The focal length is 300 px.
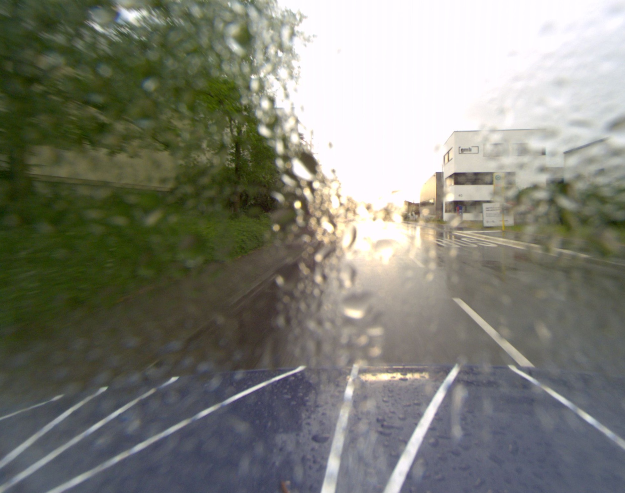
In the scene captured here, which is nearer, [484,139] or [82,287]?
[82,287]

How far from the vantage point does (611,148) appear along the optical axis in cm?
1608

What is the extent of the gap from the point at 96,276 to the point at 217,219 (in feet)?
27.3

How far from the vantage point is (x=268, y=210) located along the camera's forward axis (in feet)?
67.7

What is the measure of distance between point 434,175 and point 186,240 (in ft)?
166

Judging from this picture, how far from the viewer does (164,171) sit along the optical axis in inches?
585

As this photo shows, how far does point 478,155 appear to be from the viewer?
3558 centimetres

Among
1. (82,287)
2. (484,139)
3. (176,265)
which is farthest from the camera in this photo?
(484,139)

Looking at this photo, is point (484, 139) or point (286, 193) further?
point (484, 139)

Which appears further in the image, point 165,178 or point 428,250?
point 165,178

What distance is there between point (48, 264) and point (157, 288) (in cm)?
213

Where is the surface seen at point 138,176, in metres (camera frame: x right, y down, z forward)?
(-6.98, -2.94, 13.44)

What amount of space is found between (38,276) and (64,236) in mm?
1873

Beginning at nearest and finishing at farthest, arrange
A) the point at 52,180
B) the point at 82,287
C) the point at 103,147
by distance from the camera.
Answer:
the point at 82,287
the point at 103,147
the point at 52,180

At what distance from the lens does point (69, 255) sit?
541 cm

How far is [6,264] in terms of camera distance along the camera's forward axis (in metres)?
4.82

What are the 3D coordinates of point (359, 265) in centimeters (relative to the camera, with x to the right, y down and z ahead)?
(153, 58, 932)

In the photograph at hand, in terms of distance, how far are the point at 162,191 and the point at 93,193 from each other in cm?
328

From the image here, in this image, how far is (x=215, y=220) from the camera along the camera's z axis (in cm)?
1351

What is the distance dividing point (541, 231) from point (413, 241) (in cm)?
693

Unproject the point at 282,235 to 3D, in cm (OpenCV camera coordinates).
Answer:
(-148, -64, 1711)

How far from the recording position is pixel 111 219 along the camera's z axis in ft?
28.4

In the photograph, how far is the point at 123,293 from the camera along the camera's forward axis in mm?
6043
